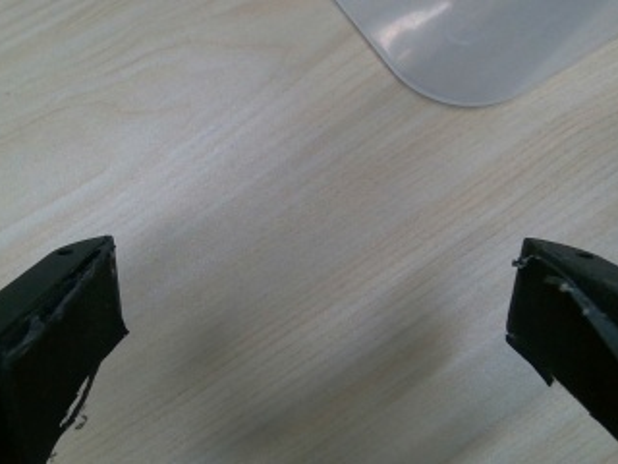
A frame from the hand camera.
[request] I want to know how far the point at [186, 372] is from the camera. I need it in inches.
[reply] Its depth is about 5 inches.
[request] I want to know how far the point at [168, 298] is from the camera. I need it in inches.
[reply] Its depth is about 5 inches.
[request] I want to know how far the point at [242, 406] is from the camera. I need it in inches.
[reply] Its depth is about 5 inches.
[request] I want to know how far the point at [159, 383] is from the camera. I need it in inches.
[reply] Its depth is about 5 inches.
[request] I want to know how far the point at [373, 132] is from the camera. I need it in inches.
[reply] Its depth is about 5 inches.
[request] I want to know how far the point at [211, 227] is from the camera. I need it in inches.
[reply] Its depth is about 5 inches.
